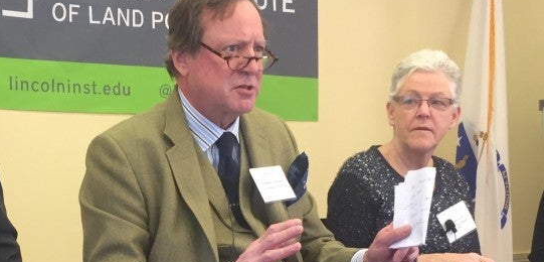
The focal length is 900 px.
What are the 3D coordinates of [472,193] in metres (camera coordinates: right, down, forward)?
(0.97, 0.30, 4.48)

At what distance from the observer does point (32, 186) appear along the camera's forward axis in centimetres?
353

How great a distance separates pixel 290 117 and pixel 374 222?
1539 millimetres

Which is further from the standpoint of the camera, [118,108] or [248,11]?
[118,108]

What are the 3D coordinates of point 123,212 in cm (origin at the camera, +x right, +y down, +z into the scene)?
(-35, 19, 211)

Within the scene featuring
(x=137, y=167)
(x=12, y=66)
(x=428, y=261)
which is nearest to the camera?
(x=137, y=167)

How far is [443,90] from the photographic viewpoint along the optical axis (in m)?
2.97

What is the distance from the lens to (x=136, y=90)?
379cm

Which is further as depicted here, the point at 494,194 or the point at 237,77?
the point at 494,194

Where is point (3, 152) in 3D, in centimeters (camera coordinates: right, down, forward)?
(-104, 8, 344)

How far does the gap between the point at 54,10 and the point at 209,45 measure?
1.47 m

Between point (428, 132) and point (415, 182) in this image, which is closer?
point (415, 182)

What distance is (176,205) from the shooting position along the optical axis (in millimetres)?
2162

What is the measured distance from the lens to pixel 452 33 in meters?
4.96

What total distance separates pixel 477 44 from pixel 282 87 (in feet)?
3.78

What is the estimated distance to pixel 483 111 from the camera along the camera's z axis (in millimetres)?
4607

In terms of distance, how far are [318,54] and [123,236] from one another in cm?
249

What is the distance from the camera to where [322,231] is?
8.49 ft

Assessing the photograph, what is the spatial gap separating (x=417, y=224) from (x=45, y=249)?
72.3 inches

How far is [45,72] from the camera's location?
11.5 ft

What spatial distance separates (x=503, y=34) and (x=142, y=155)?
3.06 m

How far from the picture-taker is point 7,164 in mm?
3449

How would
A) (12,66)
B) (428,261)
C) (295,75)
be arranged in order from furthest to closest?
1. (295,75)
2. (12,66)
3. (428,261)
